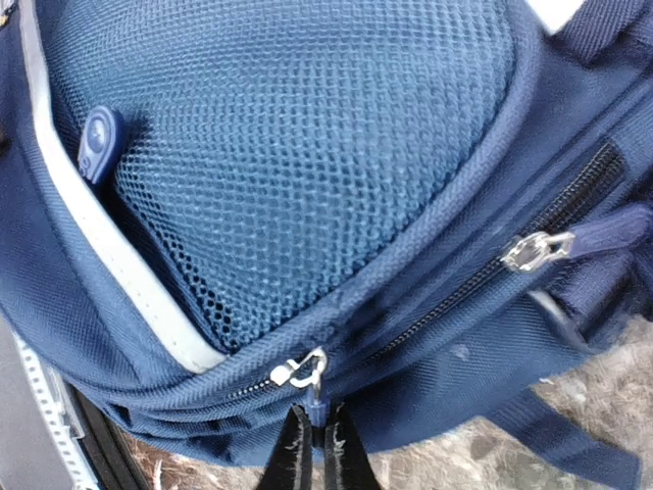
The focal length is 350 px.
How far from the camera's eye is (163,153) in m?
0.070

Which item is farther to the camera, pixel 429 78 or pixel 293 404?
pixel 293 404

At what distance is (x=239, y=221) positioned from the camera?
0.215ft

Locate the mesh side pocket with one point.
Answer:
[306,153]

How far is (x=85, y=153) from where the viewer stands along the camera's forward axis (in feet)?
0.232

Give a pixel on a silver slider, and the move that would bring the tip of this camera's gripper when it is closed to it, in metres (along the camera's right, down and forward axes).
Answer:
(299, 370), offset (-0.004, -0.025, -0.022)

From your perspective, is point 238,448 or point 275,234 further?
point 238,448

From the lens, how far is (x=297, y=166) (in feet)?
0.202

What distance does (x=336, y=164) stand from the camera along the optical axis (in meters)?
0.060

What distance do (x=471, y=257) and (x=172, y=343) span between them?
7.3cm

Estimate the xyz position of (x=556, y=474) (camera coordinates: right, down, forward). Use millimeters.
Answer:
(129, 123, 129)

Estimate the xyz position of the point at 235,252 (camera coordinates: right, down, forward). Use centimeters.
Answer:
(-1.6, 0.1, 6.6)

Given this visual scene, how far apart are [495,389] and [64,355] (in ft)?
0.487

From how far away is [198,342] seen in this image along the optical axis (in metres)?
0.067

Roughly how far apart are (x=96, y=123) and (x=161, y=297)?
4.4 cm

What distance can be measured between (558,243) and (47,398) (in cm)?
38.0

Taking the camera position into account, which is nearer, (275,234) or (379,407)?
(275,234)

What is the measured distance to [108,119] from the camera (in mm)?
67

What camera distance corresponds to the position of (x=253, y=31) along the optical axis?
0.063 meters
